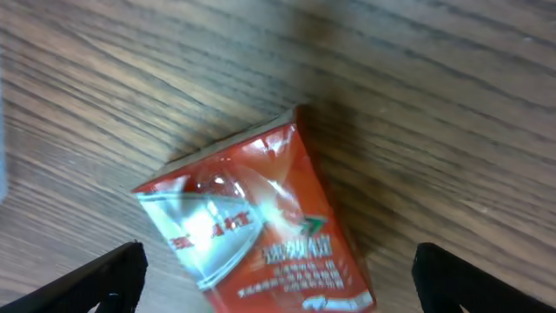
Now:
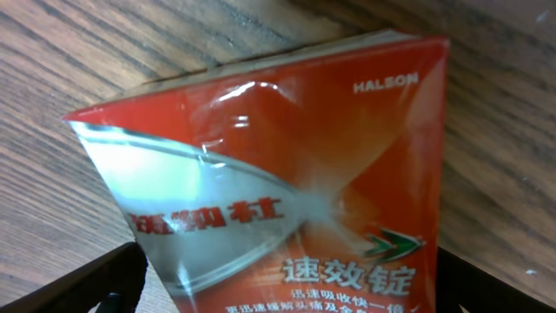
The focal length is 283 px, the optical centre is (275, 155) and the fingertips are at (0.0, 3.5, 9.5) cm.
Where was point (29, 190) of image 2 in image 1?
[85, 231]
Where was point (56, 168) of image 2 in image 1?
[107, 212]
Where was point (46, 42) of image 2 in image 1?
[111, 135]
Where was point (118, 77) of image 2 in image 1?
[155, 152]
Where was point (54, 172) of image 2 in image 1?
[105, 215]
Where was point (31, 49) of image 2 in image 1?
[101, 139]
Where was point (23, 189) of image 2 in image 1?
[82, 230]
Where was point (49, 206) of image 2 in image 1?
[98, 241]
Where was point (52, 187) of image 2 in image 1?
[103, 226]
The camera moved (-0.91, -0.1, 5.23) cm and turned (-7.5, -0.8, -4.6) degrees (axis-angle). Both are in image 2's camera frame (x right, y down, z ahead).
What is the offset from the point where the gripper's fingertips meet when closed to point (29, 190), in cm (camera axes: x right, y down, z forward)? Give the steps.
In image 1: (85, 231)
Lens distortion: small
Corrected for the turn = (85, 231) rotated by (7.5, 0.8, 4.6) degrees = (91, 177)
Shift in x = 91 − 29 = 62 px
Pixels from centre = 91 − 275 = -184 px
Depth = (focal length × move right − pixels from centre × move ahead) ÷ shift = (283 × (-0.91) − (-184) × 5.23) ÷ 62 = (-257.53 − (-962.32)) ÷ 62 = 704.79 ÷ 62 = 11.4 cm
Right of the camera ≈ -10.1 cm
Down from the camera ≈ 1.4 cm
Offset = (right, down, depth) − fingertips = (-10.1, 1.4, 11.4) − (0.0, 3.5, 9.5) = (-10.1, -2.1, 1.9) cm
Would closing now pinch that exact spot? no
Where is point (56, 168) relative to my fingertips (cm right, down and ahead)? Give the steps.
In image 1: (107, 212)
Lens distortion: small
Corrected for the turn = (107, 212) rotated by (7.5, 0.8, 4.6) degrees = (112, 161)
Shift in x = 112 − 56 = 56 px
Pixels from centre = 112 − 275 = -163 px
Depth = (focal length × move right − pixels from centre × move ahead) ÷ shift = (283 × (-0.91) − (-163) × 5.23) ÷ 56 = (-257.53 − (-852.49)) ÷ 56 = 594.96 ÷ 56 = 10.6 cm
Right of the camera = (x − centre x) × depth ÷ focal length = (56 − 275) × 10.6 ÷ 283 = -8.2 cm
Down from the camera = (y − centre y) × depth ÷ focal length = (168 − 155) × 10.6 ÷ 283 = 0.5 cm
Offset = (right, down, depth) − fingertips = (-8.2, 0.5, 10.6) − (0.0, 3.5, 9.5) = (-8.2, -3.0, 1.1) cm
Would closing now pinch that exact spot? no
